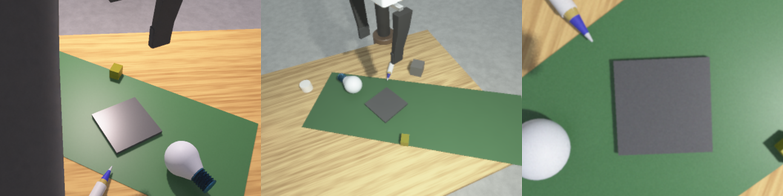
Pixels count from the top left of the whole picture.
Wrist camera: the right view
Between point (603, 34) and the bulb at (525, 150), how far is it in mm?
123
What's the camera's distance to the tile at (663, 106) in mm?
313
Along the viewing direction, how far away is the bulb at (525, 150) in mm?
277
How far off is point (595, 22) from whoever took this picture in mm?
313
Distance of point (686, 127) from the lens in mm?
314
Is point (553, 28) out past 800 mm from the camera? Yes or no?
no
Estimate the true distance between point (595, 22) and point (526, 151). Use mm.
129
